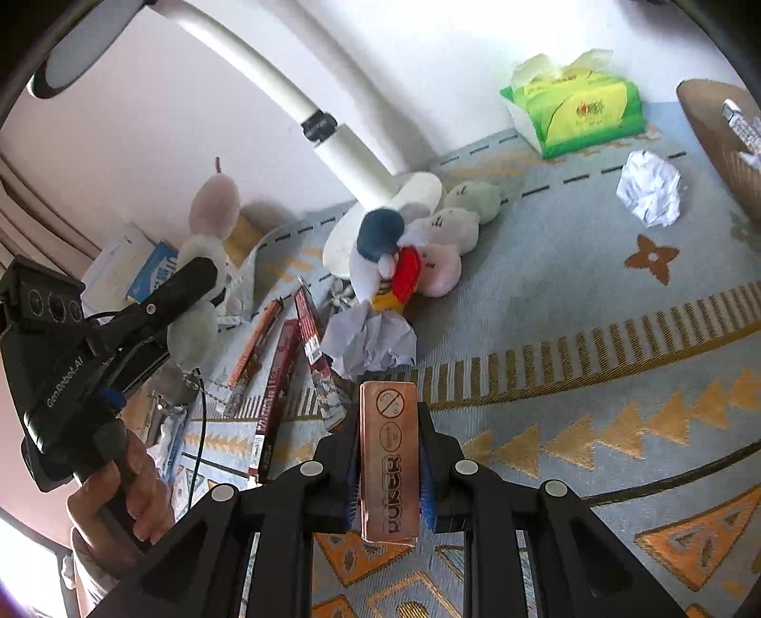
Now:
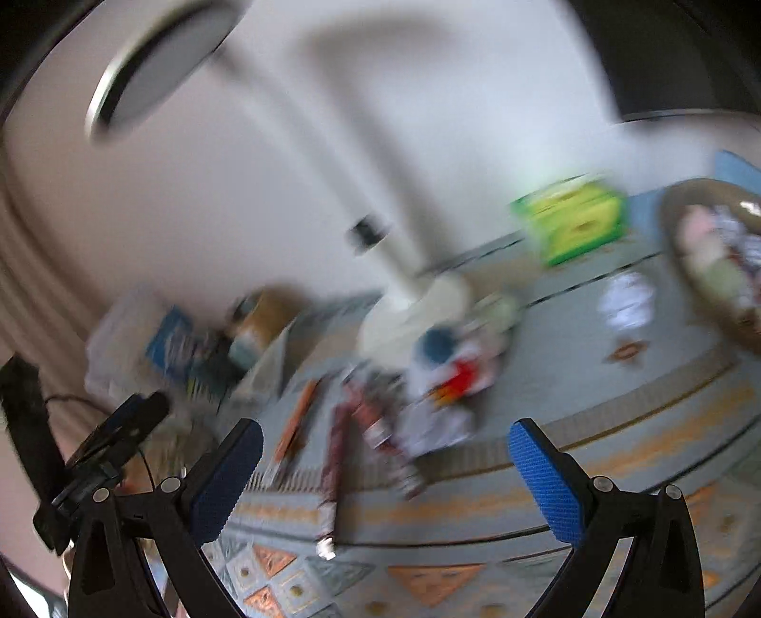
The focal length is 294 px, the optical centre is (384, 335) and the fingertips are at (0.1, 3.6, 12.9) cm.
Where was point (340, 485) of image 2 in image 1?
[276, 412]
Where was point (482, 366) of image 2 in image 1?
[436, 263]
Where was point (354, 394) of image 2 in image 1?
[301, 304]
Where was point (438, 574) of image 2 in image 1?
[360, 543]
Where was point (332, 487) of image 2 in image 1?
[268, 414]
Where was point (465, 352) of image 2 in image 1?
[408, 239]
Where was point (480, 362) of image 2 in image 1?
[433, 257]
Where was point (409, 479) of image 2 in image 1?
[338, 408]
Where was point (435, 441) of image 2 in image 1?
[369, 359]
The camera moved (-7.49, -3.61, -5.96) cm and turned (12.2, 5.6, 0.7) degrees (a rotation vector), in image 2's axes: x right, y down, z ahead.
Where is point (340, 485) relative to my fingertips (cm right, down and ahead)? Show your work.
Match in image 1: (276, 412)
Lens distortion: noticeable, but triangulation still works here
With the camera's turn undone = (276, 412) rotated by (-12.2, -5.6, -0.7) degrees = (232, 491)
Shift in x = 232 − 340 = -108 px
Pixels from centre = 232 − 384 = -152 px
Depth = (focal length × move right − pixels from centre × move ahead) ÷ shift = (294 × (-7.49) − (-152) × (-5.96)) ÷ (-108) = (-2202.06 − 905.92) ÷ (-108) = -3107.98 ÷ (-108) = 28.8 cm
Right of the camera ≈ -4.8 cm
Down from the camera ≈ 16.3 cm
From the fingertips = (right, down, depth) − fingertips = (-4.8, 16.3, 28.8) − (0.1, 3.6, 12.9) = (-4.9, 12.7, 15.9) cm
Would the fingertips close on that exact spot? no
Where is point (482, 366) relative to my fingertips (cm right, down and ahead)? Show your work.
Match in image 1: (436, 263)
Lens distortion: small
With the camera's turn undone = (436, 263) rotated by (-12.2, -5.6, -0.7) degrees = (405, 327)
Shift in x = 405 − 482 = -77 px
Pixels from centre = 405 − 384 = 21 px
Depth = (focal length × move right − pixels from centre × move ahead) ÷ shift = (294 × (-7.49) − 21 × (-5.96)) ÷ (-77) = (-2202.06 − (-125.16)) ÷ (-77) = -2076.9 ÷ (-77) = 27.0 cm
Right of the camera ≈ 9.4 cm
Down from the camera ≈ 3.0 cm
From the fingertips = (right, down, depth) − fingertips = (9.4, 3.0, 27.0) − (0.1, 3.6, 12.9) = (9.3, -0.6, 14.1) cm
Would the fingertips close on that exact spot? no
